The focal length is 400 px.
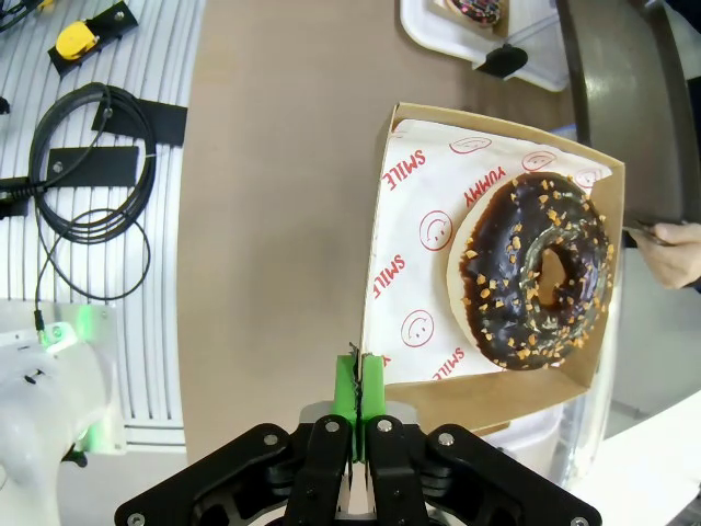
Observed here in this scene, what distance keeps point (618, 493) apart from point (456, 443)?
1.068 m

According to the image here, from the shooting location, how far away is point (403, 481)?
3.11 inches

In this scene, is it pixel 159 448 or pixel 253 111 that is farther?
pixel 159 448

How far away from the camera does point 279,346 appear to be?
1.460 ft

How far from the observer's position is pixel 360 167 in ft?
1.515

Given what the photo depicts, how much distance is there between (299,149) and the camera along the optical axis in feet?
1.438

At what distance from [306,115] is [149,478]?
2.004 ft

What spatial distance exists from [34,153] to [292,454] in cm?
61.0

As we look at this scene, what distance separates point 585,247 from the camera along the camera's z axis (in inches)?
6.17

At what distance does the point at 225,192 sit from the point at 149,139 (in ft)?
0.646

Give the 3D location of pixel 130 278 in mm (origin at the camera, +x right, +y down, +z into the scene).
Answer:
(-320, 11, 516)

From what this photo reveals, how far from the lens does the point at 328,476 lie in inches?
3.21

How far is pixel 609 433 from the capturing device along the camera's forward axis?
709 millimetres

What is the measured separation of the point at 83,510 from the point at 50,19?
34.06 inches

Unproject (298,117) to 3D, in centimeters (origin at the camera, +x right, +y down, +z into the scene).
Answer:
(-6.1, -17.8, 43.5)

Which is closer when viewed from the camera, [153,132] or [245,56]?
[245,56]

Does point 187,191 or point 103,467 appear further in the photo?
point 103,467

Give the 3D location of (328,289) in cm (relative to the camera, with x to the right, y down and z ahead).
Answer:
(-2.7, 2.2, 45.9)

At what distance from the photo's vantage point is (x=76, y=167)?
1.514 feet

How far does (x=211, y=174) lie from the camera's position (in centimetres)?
41.0

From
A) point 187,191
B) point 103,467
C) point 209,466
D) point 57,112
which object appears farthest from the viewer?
point 103,467

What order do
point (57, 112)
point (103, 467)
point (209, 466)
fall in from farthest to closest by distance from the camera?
point (103, 467), point (57, 112), point (209, 466)

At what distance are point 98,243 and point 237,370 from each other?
0.953ft
